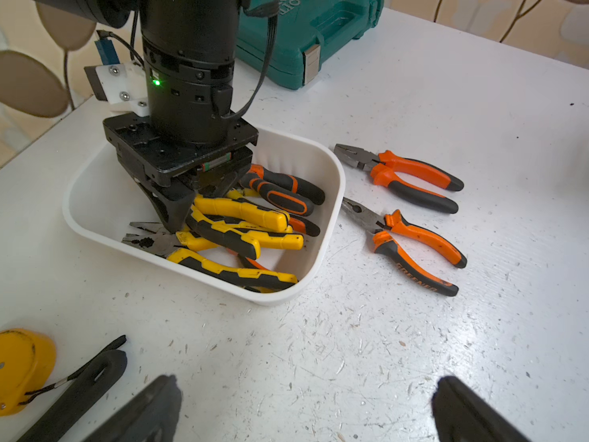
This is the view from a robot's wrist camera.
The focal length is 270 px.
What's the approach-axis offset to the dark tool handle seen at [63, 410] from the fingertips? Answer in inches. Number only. 2.8
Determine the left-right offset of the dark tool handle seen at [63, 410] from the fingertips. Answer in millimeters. left 198
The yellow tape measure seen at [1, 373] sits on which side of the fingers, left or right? left
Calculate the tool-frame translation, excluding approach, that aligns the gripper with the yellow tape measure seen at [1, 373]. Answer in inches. left 9.9 and down 4.1
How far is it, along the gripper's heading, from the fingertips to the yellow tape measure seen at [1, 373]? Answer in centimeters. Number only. 8.5
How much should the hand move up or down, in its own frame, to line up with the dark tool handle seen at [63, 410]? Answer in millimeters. down 126
